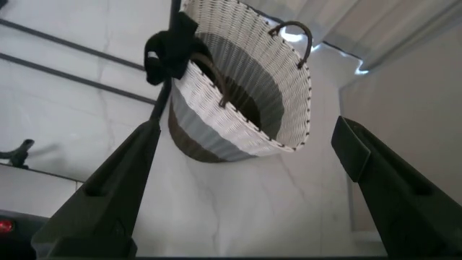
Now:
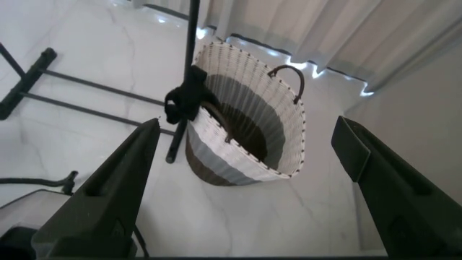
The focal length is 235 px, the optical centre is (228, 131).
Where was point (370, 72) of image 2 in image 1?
[367, 49]
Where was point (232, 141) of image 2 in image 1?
[228, 104]
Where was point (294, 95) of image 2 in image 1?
[299, 58]
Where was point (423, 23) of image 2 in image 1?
out of view
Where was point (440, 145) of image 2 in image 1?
[445, 124]
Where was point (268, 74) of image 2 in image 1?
[269, 32]
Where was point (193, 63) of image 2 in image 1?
[180, 10]
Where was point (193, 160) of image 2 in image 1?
[177, 132]
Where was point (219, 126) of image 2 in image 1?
[213, 85]
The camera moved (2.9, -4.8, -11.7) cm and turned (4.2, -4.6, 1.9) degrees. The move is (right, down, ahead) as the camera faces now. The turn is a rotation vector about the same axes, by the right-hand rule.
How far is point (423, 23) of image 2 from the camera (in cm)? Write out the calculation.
Same point in image 1: out of view, so can't triangulate
Depth by eye ≈ 120.9 cm
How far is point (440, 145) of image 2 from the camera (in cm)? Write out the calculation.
Same point in image 1: (445, 124)
Lens distortion: too large to triangulate
Depth by eye ≈ 88.0 cm
